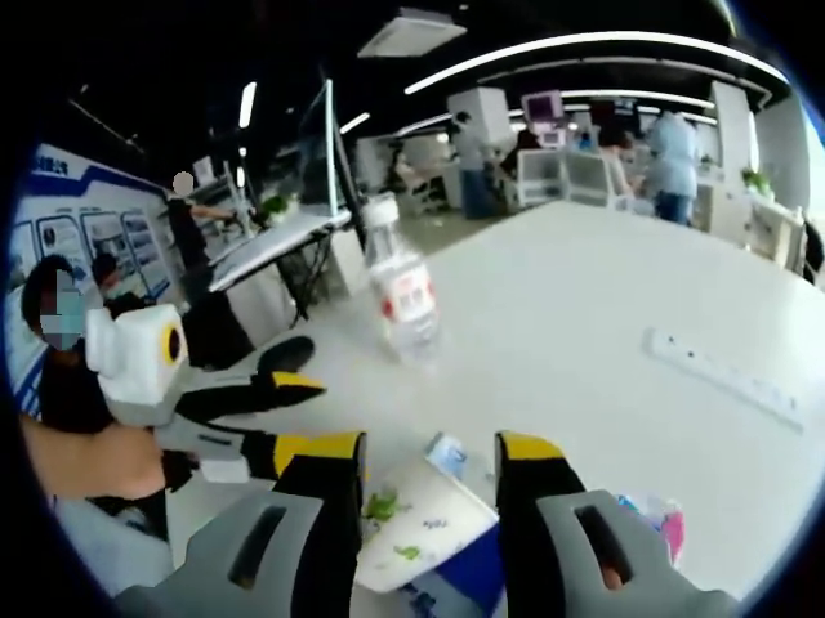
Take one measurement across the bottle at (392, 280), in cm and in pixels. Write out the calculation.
True size ~ 5.2 cm
Opposite edges: (373, 286), (426, 272)
Size in pixels = sqrt((426 - 373)**2 + (286 - 272)**2) = 55 px
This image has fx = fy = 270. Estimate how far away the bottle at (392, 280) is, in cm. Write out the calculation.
Distance = focal length * true size / size in pixels = 270 * 5.2 / 55 = 25.5 cm
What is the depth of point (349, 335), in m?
0.382
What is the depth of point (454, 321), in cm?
35.7
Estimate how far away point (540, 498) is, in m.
0.055
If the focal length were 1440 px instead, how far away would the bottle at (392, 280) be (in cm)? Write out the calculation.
Distance = focal length * true size / size in pixels = 1440 * 5.2 / 55 = 136.1 cm
